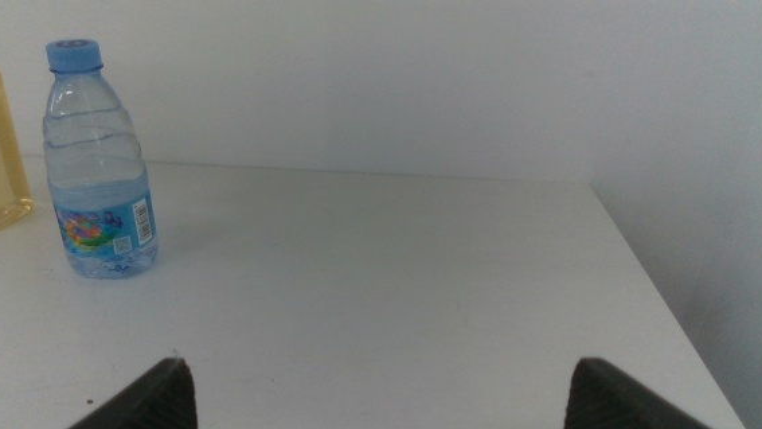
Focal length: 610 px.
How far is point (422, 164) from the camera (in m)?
0.626
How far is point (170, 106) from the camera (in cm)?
60.9
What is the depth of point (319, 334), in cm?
39.7
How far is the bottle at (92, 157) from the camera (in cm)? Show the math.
True size ~ 16.3 cm
Endpoints: (63, 41), (122, 277)
Size in pixels = sqrt((122 - 63)**2 + (277 - 41)**2) = 243 px
Distance = focal length * true size / size in pixels = 610 * 16.3 / 243 = 40.9 cm
